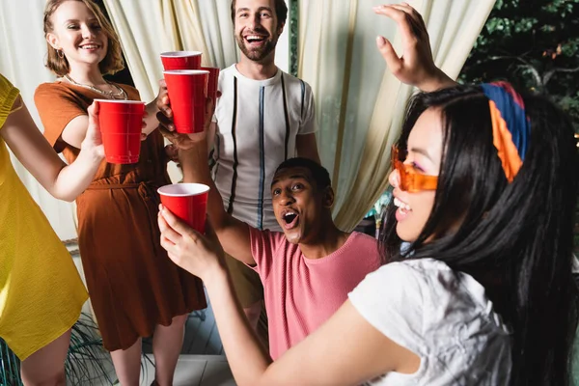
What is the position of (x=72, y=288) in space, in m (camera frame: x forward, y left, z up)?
(1.69, 0.68, -0.30)

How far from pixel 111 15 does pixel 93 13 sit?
509mm

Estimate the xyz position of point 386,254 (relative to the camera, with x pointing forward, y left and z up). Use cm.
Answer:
(131, -24, -15)

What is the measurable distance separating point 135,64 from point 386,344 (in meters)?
1.83

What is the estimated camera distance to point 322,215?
62.1 inches

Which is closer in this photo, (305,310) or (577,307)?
(577,307)

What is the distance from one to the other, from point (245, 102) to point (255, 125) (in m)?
0.09

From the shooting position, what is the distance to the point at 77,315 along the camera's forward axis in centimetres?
171

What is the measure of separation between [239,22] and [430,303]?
1458mm

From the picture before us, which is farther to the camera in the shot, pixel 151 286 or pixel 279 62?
pixel 279 62

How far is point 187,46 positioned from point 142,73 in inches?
9.0

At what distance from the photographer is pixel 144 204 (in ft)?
6.06

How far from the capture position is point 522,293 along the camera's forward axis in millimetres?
915

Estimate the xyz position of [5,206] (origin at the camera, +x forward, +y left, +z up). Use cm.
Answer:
(151, 80, -4)

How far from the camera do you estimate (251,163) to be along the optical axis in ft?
6.70

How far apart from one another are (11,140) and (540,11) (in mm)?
2991

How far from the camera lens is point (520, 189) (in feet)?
2.79

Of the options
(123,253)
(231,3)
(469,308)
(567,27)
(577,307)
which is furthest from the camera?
(567,27)

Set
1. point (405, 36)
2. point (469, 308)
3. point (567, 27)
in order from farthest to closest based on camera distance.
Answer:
1. point (567, 27)
2. point (405, 36)
3. point (469, 308)

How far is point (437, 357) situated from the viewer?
83cm

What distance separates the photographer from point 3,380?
1986 mm

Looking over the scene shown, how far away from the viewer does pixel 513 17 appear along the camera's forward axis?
3217 millimetres
